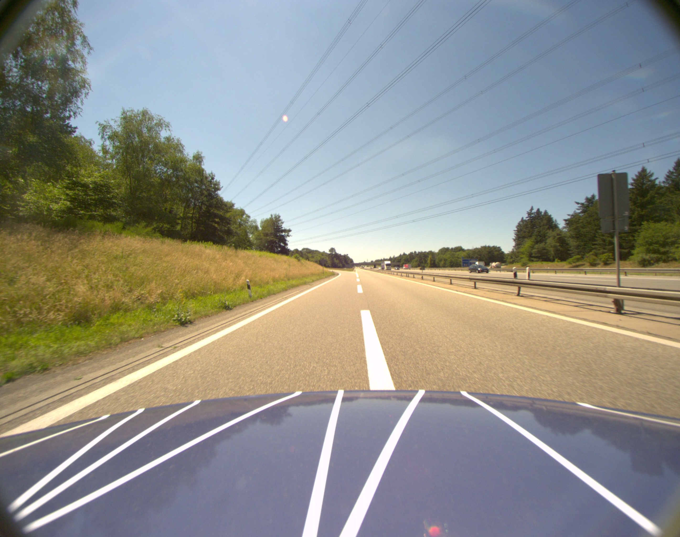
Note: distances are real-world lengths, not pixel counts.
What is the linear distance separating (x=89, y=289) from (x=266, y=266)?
56.7ft

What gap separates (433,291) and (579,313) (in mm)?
7293

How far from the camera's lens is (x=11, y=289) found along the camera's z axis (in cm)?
607

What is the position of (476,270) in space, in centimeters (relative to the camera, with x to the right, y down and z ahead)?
(2440, -14, 4299)

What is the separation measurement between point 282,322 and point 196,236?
2209cm

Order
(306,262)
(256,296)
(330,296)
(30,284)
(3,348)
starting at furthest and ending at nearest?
(306,262), (330,296), (256,296), (30,284), (3,348)

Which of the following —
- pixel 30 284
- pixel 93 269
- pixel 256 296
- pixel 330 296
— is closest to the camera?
pixel 30 284

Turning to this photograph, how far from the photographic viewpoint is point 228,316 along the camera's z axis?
28.2 feet

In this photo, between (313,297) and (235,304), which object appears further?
(313,297)

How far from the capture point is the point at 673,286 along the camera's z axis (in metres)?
13.2

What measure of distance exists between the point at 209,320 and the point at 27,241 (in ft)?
21.8

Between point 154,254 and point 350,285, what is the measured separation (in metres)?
13.6

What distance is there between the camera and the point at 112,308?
6.67 meters

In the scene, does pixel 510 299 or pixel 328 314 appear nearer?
pixel 328 314

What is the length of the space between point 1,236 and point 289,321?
9.09 m

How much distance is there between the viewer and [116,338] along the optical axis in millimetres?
5521

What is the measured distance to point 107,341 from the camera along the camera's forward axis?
5279 millimetres

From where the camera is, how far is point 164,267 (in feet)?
36.0

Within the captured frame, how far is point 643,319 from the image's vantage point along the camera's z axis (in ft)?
21.1

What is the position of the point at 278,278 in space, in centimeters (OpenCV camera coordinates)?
(-560, 69, 2130)

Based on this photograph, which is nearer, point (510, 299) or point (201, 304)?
point (201, 304)

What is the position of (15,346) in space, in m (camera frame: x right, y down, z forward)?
(-6.25, 1.45, 4.57)

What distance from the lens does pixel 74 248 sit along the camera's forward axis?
9.08 m
